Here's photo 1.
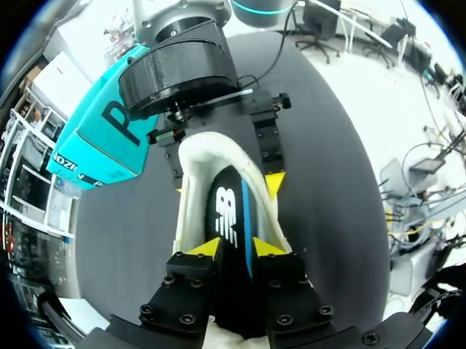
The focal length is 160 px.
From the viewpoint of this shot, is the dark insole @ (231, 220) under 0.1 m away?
no
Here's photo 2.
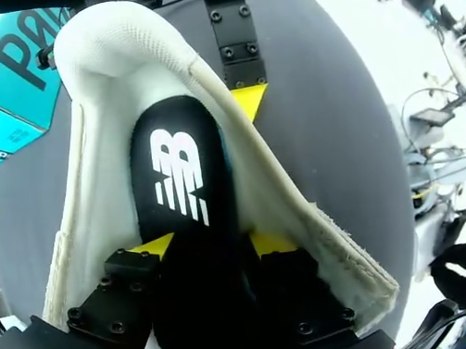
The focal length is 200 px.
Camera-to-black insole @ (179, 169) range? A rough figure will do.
Its depth is about 0.11 m.
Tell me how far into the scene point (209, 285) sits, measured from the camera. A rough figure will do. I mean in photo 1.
Point (209, 285) sits about 0.07 m away.
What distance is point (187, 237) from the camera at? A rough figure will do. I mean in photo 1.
Estimated at 0.12 m.
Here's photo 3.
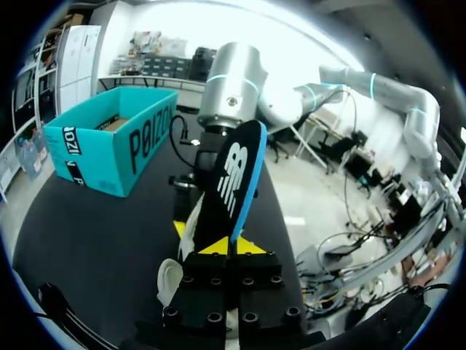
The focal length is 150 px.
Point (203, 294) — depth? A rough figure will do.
Roughly 0.06 m from the viewpoint.
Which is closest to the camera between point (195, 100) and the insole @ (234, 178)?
The insole @ (234, 178), by the look of it.
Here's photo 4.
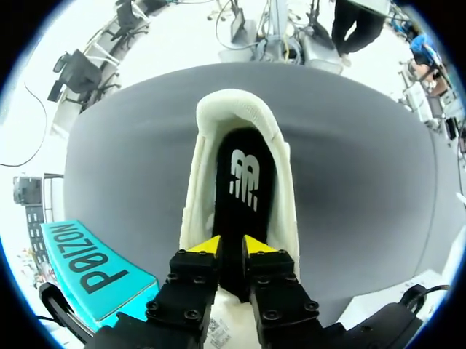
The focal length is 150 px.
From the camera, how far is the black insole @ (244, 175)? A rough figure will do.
0.14 m.
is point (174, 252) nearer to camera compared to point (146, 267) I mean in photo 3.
no
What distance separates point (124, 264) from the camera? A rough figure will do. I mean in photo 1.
Roughly 0.21 m.
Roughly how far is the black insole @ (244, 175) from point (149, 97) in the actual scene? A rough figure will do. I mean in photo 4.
0.25 m
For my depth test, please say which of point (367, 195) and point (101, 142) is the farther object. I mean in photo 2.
Point (367, 195) is deeper.
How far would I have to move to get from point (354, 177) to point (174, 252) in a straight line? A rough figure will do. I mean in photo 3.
I'd say 4.44 m.
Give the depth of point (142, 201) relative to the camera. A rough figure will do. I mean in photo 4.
Looks like 0.22 m.
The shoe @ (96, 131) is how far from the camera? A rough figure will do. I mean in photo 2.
About 0.07 m.
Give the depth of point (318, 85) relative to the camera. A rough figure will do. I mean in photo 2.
Depth: 0.15 m.
